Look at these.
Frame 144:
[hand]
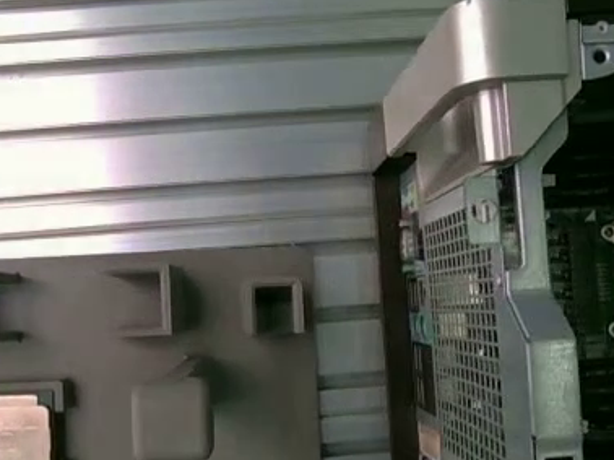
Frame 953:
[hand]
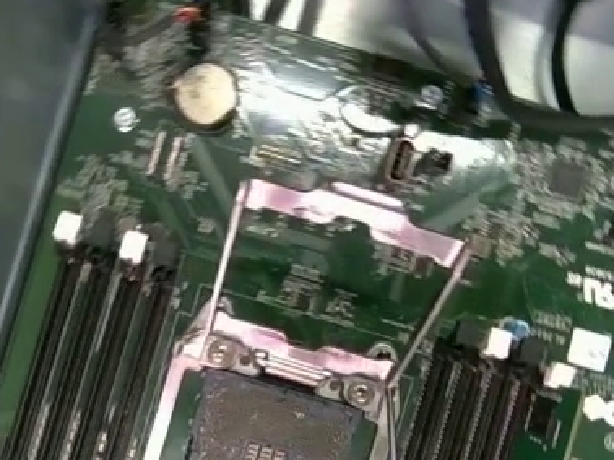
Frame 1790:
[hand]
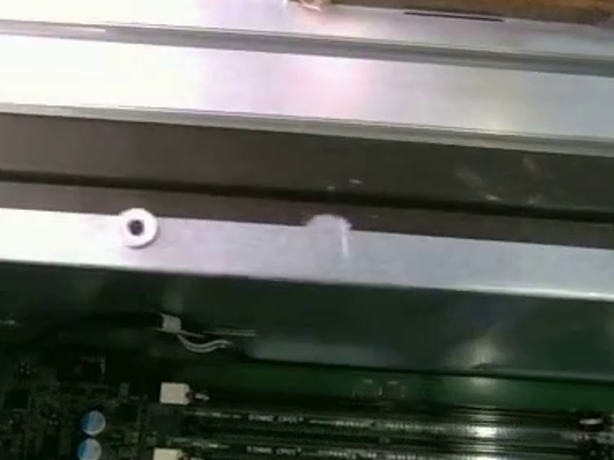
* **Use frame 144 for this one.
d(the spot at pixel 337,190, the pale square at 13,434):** 23.1 cm
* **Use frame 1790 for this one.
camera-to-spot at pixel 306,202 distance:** 8.0 cm
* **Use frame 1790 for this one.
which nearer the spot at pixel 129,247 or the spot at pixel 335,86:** the spot at pixel 129,247
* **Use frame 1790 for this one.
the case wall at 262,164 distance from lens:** 7.9 cm
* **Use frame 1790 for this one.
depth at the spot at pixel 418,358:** 20.4 cm
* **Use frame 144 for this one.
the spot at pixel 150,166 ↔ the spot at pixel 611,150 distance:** 26.8 cm
